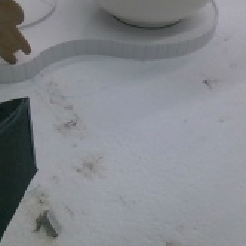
Q1. how much farther is pixel x=36, y=129 compared to pixel x=138, y=193
Answer in inches.
A1. 1 in

Q2. Given 20 in, is pixel x=211, y=202 nearer the camera than that? Reply YES or NO.
A2. YES

Q3. So which is further, pixel x=77, y=227 or pixel x=85, y=151?
A3. pixel x=85, y=151

Q4. what is distance of pixel x=196, y=242 to the camera
Answer in inches.
A4. 7 in

Q5. Depth estimate for pixel x=174, y=165, please. Answer in inches.
A5. 8 in

